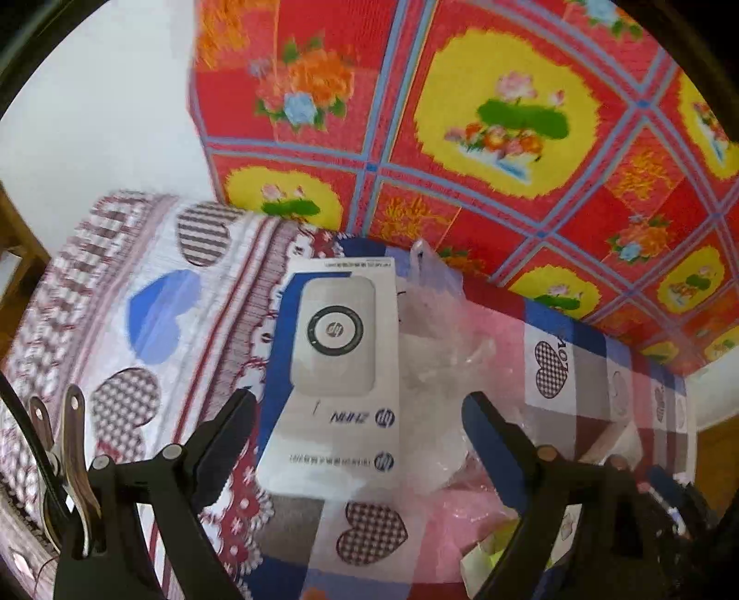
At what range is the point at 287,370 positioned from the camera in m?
0.154

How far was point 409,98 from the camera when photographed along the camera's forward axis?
0.425 feet

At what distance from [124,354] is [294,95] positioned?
0.756 feet

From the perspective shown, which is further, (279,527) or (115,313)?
(115,313)

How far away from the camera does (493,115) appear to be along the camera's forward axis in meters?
0.124

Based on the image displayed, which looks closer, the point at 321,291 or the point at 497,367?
the point at 321,291

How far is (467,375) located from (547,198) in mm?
145

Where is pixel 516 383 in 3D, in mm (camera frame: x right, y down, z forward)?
(138, 59, 213)

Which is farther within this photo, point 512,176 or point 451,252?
point 451,252

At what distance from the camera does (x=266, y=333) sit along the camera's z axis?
200 millimetres

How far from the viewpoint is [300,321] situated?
0.170 m

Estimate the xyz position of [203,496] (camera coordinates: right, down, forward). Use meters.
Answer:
(-0.045, 0.053, 0.061)

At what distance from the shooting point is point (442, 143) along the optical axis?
0.154 metres

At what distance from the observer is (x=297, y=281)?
0.609ft

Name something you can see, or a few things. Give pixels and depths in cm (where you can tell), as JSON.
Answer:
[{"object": "white heart-print cover", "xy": [153, 314], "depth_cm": 19.0}, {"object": "crumpled clear plastic bag", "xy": [439, 360]}, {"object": "flat white HP box", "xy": [342, 369], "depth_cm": 15.4}]

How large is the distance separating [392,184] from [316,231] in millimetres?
80

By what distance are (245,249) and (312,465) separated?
180mm

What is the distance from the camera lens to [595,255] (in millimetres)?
185
